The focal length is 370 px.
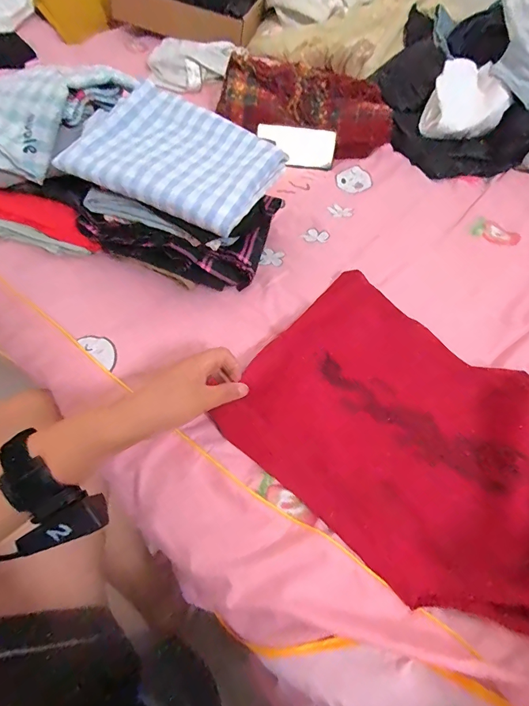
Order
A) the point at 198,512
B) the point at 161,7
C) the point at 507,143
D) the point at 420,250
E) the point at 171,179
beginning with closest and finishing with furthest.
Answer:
the point at 198,512, the point at 171,179, the point at 420,250, the point at 507,143, the point at 161,7

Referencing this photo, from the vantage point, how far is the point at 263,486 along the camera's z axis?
1.243 ft

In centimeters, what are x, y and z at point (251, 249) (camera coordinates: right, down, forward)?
(-1.8, -14.4, 51.4)

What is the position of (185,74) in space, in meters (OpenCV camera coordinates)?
(-0.185, -0.649, 0.863)

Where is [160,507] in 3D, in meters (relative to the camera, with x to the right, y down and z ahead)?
(-0.103, 0.153, 0.366)

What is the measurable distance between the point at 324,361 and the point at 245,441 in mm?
143

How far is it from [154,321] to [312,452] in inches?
10.19

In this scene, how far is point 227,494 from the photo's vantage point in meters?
0.368

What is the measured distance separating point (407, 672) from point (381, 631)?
0.040 metres

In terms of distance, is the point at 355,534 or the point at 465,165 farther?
the point at 465,165

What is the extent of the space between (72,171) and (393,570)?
22.29 inches

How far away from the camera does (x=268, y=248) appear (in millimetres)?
569

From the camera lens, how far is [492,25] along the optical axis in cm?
77.6

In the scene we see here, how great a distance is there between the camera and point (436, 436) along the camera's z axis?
40.8 cm

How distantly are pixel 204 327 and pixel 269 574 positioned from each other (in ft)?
0.937

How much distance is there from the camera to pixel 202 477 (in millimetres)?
374

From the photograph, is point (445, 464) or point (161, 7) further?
point (161, 7)

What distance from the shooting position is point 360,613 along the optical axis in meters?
0.300

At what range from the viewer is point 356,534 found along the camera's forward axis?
36.7 centimetres

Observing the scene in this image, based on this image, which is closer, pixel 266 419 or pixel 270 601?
pixel 270 601

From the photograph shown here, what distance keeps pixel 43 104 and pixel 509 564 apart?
73.1cm

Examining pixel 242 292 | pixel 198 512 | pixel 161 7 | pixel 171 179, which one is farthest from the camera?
pixel 161 7

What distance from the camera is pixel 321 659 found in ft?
1.013
